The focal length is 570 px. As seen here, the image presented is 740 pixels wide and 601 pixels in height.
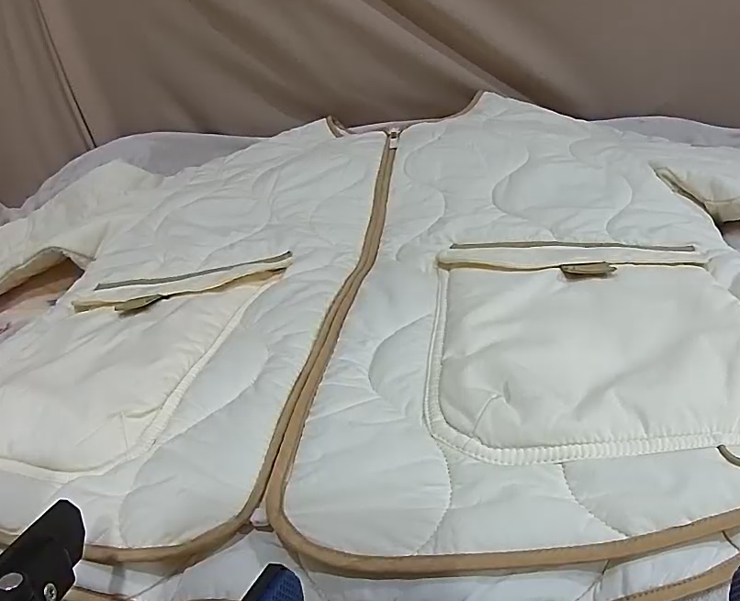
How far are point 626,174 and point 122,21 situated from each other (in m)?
0.514

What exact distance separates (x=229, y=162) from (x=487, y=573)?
0.500 metres

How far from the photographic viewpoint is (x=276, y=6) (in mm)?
507

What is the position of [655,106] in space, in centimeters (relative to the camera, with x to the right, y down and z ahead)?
(30.4, -23.5, 56.5)

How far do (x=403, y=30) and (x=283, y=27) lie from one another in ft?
0.387

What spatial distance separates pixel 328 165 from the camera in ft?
1.538

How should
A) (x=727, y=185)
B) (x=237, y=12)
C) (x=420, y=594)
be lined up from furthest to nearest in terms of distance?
(x=237, y=12)
(x=727, y=185)
(x=420, y=594)

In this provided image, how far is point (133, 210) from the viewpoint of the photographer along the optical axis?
0.526m

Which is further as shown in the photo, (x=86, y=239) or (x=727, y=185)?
(x=86, y=239)

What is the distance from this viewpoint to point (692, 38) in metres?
0.509

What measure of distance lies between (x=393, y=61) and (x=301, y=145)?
4.85 inches

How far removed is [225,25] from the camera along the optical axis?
51.8 cm

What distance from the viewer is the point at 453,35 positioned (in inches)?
20.81

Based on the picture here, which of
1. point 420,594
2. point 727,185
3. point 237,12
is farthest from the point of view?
point 237,12

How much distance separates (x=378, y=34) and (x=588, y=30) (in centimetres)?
21.0

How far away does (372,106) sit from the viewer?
0.581 meters

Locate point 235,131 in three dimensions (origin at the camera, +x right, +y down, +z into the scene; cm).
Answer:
(-15.4, -18.7, 59.9)

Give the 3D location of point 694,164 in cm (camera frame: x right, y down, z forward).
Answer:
(26.2, -12.7, 41.8)

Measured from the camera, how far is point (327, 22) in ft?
1.701

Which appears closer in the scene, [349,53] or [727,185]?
[727,185]

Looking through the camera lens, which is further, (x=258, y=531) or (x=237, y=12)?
(x=237, y=12)

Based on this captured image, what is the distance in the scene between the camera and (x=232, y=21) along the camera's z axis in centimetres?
51.5

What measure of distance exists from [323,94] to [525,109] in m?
0.206
